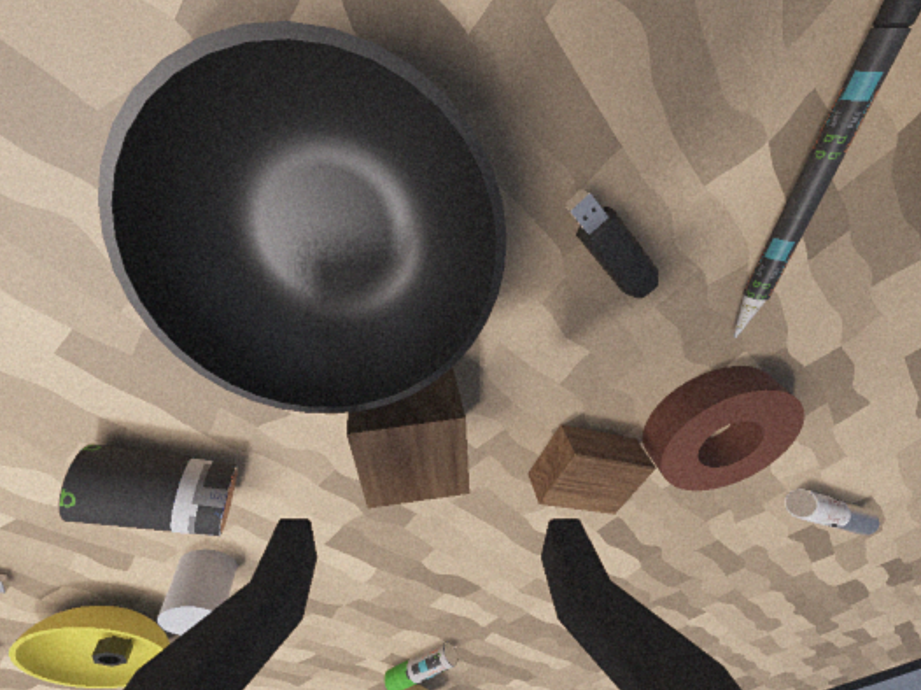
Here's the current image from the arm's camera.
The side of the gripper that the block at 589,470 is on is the right.
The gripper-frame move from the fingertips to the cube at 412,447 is 6 mm to the left, 8 mm up and 35 mm forward.
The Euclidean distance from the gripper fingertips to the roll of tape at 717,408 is 151 mm.
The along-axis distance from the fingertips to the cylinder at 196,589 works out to 55 mm.
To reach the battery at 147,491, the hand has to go left.
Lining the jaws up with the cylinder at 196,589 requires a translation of 124 mm to the left and 104 mm down.
